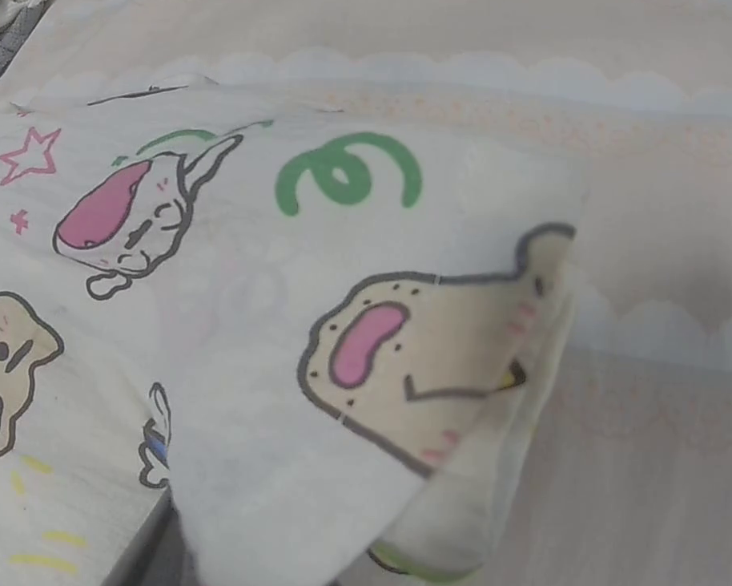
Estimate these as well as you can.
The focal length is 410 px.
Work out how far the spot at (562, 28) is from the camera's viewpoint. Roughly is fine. 0.13 meters
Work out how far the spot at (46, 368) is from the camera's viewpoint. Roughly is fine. 0.08 meters
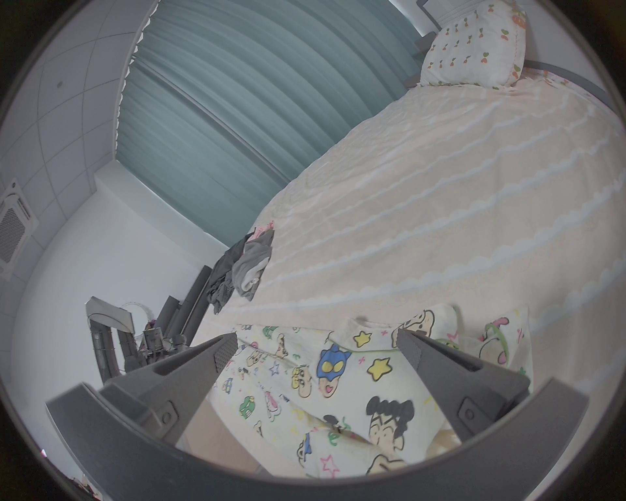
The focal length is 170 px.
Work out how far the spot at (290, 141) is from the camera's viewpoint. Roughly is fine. 1.34 meters
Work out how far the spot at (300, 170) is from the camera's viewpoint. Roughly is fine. 1.54 meters
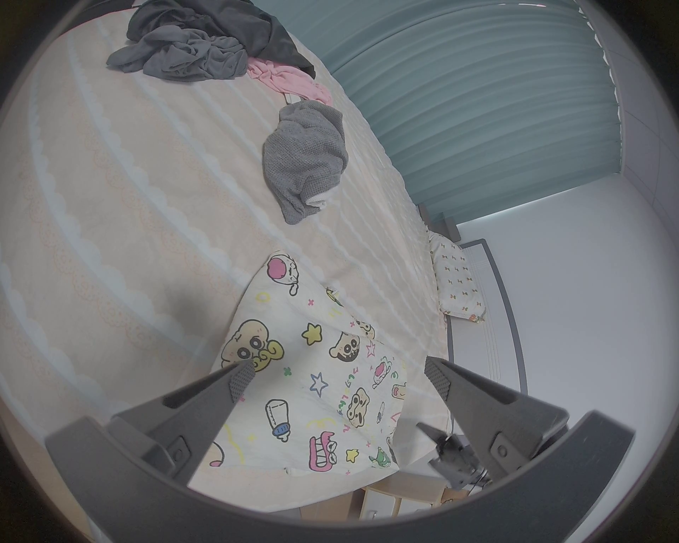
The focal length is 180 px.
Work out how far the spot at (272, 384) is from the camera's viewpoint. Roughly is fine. 0.12 meters
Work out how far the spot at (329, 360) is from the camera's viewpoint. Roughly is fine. 0.18 meters
